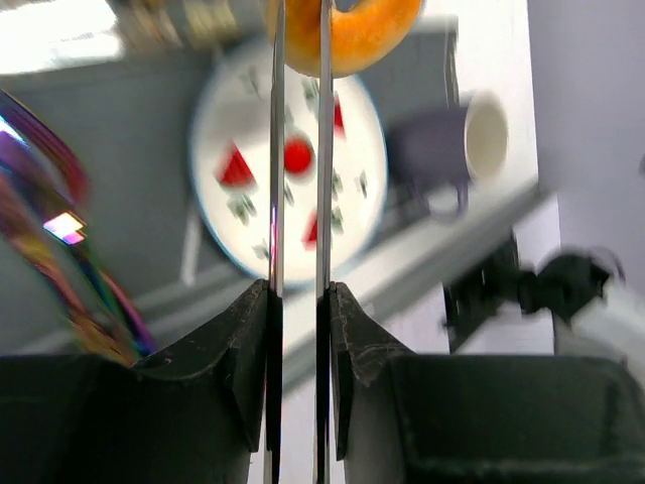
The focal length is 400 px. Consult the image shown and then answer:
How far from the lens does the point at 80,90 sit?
0.240 metres

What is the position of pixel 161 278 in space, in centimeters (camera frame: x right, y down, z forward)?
(-11.1, 2.4, 28.6)

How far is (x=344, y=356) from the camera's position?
79mm

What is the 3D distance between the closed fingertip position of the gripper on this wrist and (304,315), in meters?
0.238

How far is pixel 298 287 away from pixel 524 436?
1.129ft

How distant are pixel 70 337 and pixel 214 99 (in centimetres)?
18.9

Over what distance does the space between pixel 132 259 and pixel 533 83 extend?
714 mm

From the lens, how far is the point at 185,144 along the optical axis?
28.5cm

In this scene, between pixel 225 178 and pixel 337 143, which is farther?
pixel 337 143

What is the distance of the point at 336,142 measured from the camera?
1.213 ft

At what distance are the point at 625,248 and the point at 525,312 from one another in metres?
0.350

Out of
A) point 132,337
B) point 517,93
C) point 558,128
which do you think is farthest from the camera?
point 558,128

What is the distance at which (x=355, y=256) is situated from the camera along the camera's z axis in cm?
41.4

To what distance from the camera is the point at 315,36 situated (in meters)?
0.191

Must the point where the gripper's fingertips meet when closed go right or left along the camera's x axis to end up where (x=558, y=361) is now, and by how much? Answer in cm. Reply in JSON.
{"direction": "right", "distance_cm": 2.6}

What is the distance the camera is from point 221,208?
0.991ft

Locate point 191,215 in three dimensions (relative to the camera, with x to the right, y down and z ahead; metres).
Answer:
(-0.091, -0.023, 0.294)

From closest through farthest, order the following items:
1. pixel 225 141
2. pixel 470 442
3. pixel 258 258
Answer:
1. pixel 470 442
2. pixel 225 141
3. pixel 258 258

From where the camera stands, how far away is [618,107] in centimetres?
63.2

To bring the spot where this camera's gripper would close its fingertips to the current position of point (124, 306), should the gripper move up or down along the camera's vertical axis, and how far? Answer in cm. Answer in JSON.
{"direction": "down", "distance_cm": 2.5}

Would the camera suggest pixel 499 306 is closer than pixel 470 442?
No

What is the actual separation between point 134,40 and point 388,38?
166 mm

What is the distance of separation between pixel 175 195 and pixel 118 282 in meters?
0.072

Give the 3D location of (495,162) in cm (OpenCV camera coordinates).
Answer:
(18.0, -8.3, 39.2)

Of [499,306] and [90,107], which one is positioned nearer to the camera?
[90,107]

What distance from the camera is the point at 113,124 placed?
0.254 m

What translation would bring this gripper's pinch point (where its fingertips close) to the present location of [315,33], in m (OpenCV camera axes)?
(0.006, -0.119, 0.041)
